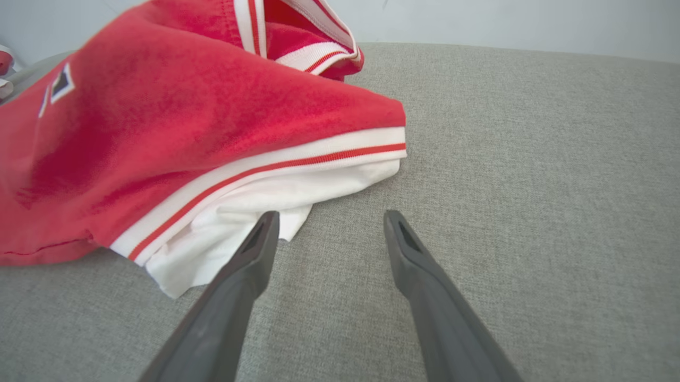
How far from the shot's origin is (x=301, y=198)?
0.465 feet

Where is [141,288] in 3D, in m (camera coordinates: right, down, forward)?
(-0.106, 0.052, 0.137)

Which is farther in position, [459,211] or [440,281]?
[459,211]

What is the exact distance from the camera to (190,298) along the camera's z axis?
130 mm

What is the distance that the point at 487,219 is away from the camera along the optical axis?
0.140m

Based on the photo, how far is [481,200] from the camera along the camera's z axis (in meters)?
0.147

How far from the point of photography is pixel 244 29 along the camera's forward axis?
0.135 m

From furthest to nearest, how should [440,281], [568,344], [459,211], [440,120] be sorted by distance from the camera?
[440,120] → [459,211] → [568,344] → [440,281]

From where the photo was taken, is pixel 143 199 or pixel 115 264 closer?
pixel 143 199

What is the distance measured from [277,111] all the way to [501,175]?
0.439 feet

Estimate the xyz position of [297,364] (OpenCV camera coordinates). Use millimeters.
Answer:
(-18, 75, 112)

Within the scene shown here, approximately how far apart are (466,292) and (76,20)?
2.942ft

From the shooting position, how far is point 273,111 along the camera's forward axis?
11.7 centimetres

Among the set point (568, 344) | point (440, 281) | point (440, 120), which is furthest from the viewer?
point (440, 120)

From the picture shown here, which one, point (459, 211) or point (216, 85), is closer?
point (216, 85)

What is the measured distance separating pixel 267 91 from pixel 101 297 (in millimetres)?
143

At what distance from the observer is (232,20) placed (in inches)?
5.23

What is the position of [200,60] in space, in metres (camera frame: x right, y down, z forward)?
(-0.055, -0.052, 0.102)

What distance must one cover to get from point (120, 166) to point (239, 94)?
0.065m

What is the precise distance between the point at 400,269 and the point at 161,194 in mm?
113

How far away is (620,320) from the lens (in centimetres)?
10.7

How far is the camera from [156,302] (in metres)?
0.132

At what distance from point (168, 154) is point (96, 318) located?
3.92 inches
